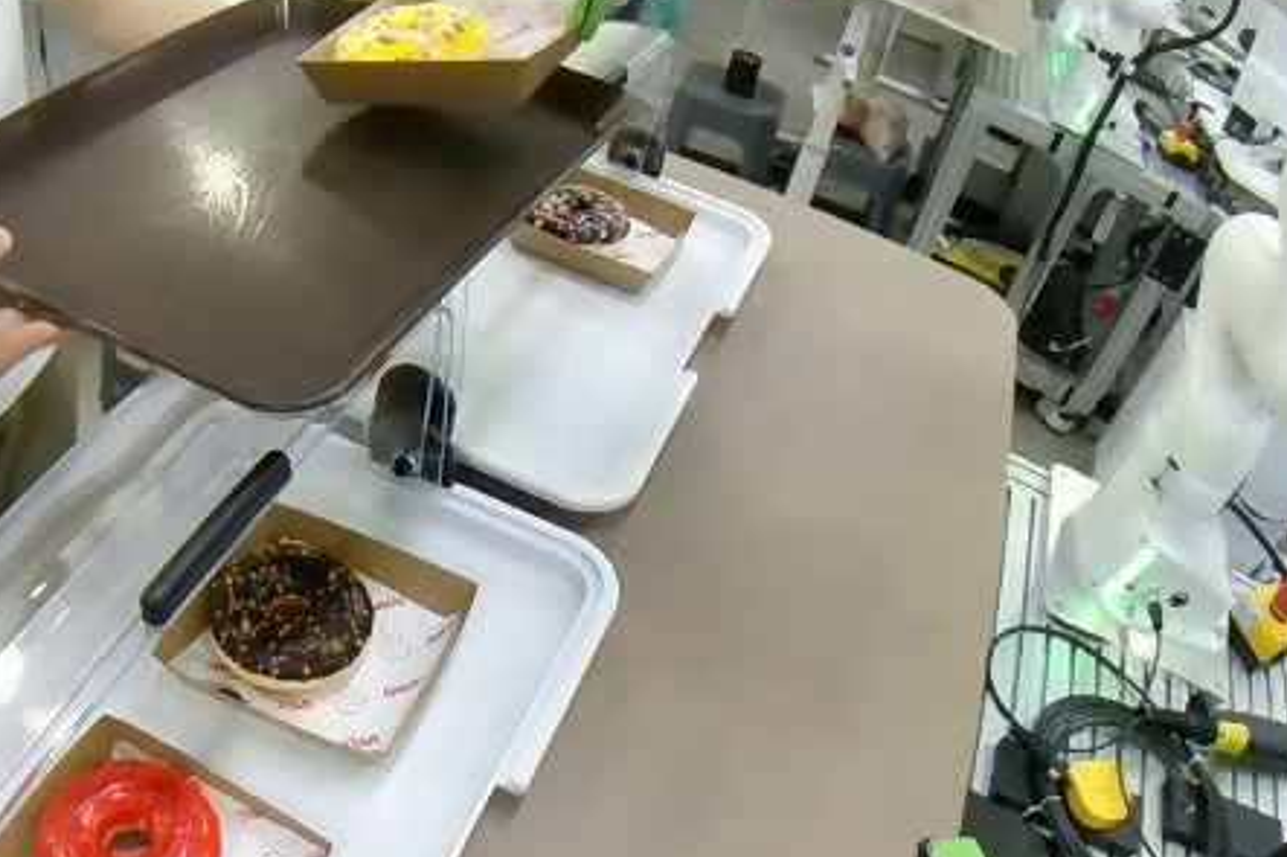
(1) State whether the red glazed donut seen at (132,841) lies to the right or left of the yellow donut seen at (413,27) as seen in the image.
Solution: left
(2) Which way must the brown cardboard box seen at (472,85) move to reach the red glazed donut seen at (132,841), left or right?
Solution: left
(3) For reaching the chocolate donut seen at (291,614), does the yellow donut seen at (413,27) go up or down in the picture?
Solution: down
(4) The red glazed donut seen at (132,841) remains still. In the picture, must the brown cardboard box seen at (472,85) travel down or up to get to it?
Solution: down
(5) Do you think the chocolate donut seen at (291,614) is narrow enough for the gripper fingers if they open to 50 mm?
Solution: No.
